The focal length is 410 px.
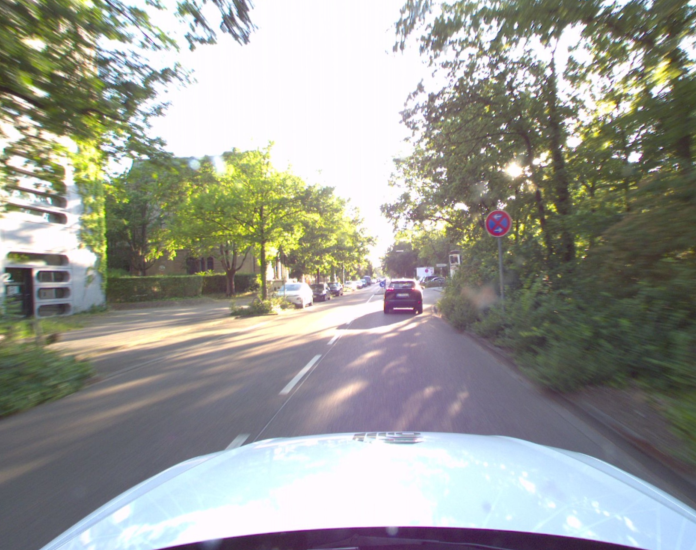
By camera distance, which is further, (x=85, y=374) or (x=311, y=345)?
(x=311, y=345)

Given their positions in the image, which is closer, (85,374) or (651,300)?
(651,300)

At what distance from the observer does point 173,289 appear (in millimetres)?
31930

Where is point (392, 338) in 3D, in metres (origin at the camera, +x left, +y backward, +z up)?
(-1.18, -10.65, -1.61)

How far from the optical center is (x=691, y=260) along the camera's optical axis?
4208 mm

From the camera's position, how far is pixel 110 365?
864cm

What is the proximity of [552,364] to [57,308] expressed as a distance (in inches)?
899

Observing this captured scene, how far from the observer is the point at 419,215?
29.5m

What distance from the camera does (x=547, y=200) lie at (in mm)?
10658

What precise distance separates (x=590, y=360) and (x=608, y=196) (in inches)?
121

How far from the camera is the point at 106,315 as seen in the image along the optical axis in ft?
70.8

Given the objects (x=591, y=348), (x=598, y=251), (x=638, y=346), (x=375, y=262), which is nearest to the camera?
(x=638, y=346)

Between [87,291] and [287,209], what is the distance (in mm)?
10821

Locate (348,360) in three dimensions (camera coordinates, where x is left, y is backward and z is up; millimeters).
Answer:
(-53, -7884, -1589)

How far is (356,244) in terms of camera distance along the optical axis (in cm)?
5103

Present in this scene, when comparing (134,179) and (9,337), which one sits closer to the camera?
(9,337)

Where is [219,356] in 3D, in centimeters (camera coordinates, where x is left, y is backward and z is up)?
(272, -919, -172)

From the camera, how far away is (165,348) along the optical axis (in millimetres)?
10704

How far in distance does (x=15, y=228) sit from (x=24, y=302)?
3.11 m

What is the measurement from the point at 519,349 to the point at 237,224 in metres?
18.8

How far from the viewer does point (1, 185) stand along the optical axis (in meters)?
9.92

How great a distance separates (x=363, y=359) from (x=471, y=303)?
580 centimetres

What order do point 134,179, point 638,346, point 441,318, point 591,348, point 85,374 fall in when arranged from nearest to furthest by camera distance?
1. point 638,346
2. point 591,348
3. point 85,374
4. point 134,179
5. point 441,318
